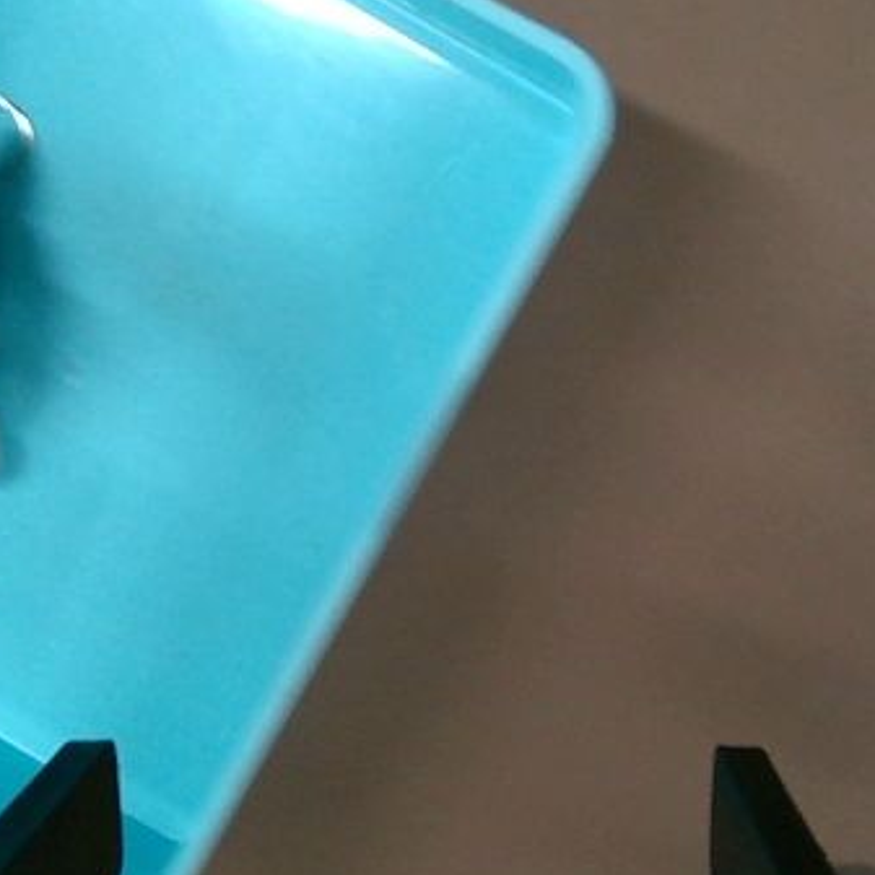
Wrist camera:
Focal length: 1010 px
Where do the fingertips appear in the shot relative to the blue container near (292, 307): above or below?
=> Below.
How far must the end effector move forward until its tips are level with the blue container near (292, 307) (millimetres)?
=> 159 mm.
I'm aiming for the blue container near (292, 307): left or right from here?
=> Left.
